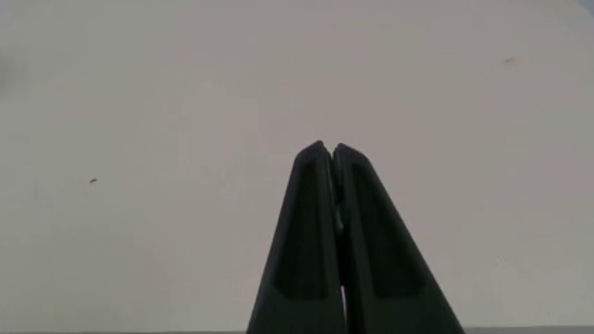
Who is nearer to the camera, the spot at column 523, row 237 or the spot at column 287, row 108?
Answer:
The nearer one is the spot at column 523, row 237.
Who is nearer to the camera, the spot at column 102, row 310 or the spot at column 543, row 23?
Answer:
The nearer one is the spot at column 102, row 310.
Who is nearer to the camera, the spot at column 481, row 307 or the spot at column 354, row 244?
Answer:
The nearer one is the spot at column 354, row 244.
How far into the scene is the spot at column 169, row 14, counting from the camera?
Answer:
Roughly 57.1 cm from the viewpoint.
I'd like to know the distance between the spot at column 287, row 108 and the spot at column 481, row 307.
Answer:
About 24.4 cm, straight-line.
